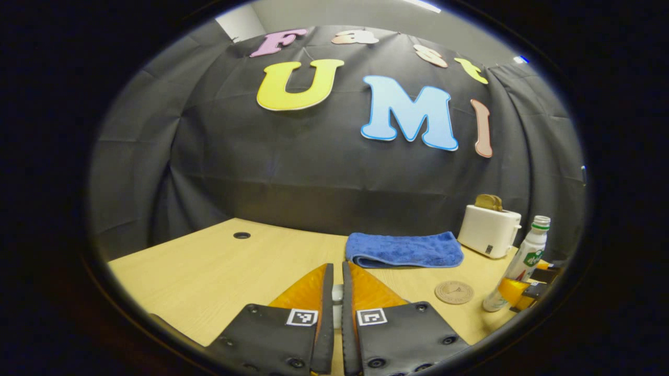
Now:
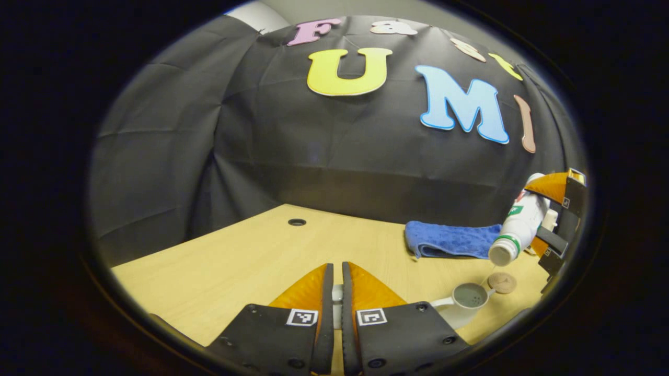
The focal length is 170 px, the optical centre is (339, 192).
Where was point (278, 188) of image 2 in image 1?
[227, 203]
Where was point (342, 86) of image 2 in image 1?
[287, 100]
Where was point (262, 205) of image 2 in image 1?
[213, 219]
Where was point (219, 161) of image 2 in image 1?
[175, 174]
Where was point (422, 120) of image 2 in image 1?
[362, 132]
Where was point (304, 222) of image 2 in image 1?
[249, 235]
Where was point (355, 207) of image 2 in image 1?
[298, 220]
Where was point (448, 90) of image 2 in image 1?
[394, 99]
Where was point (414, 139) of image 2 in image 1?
[355, 151]
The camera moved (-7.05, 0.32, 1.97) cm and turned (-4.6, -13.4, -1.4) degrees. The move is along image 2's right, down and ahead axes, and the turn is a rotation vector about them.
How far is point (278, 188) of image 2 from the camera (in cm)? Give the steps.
Match in image 1: (227, 203)
Lens distortion: too large to triangulate
Depth by eye ~ 70.8 cm
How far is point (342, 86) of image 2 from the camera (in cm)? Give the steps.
Match in image 1: (287, 100)
Lens distortion: too large to triangulate
Depth by eye ~ 52.9 cm
